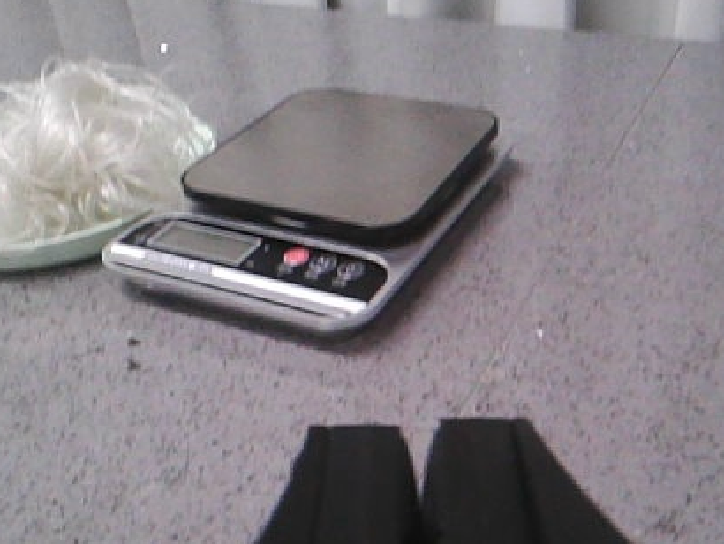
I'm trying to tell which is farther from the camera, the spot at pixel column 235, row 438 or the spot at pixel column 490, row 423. The spot at pixel column 235, row 438
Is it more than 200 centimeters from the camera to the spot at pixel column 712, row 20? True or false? False
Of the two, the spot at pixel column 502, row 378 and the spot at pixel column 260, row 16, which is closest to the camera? The spot at pixel column 502, row 378
